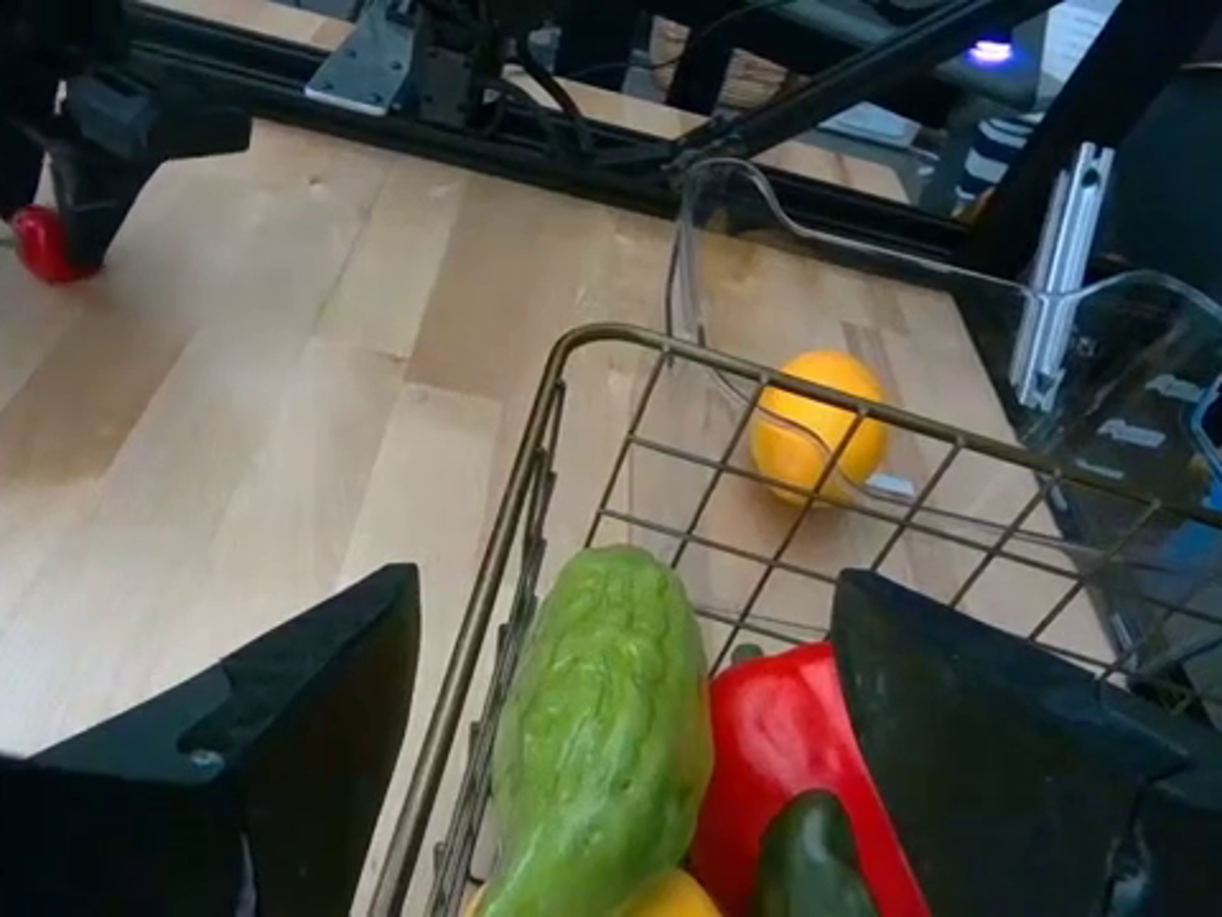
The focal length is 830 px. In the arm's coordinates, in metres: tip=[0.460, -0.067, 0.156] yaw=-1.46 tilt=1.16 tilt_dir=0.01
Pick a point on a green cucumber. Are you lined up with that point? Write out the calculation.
Green cucumber: at (596, 714)
Where the gripper would land if lowered vertically: (513, 821)
Error right in the image ≈ 0.017 m
Error up in the image ≈ 0.022 m
Image right, in the arm's axes = (cos(yaw), sin(yaw)) = (cos(-1.46), sin(-1.46)) = (0.111, -0.994)
Image up, in the arm's axes = (-sin(yaw), cos(yaw)) = (0.994, 0.111)
Move = error right · image right + error up · image up = 0.017 · (0.111, -0.994) + 0.022 · (0.994, 0.111) = (0.024, -0.014) m
Target = tip + move = (0.460, -0.067) + (0.024, -0.014) = (0.484, -0.081) m
Length of the move = √(0.024² + (-0.014)²) = 0.028 m
Lined up (within 0.02 m)? 0.028 ≥ 0.02, so no
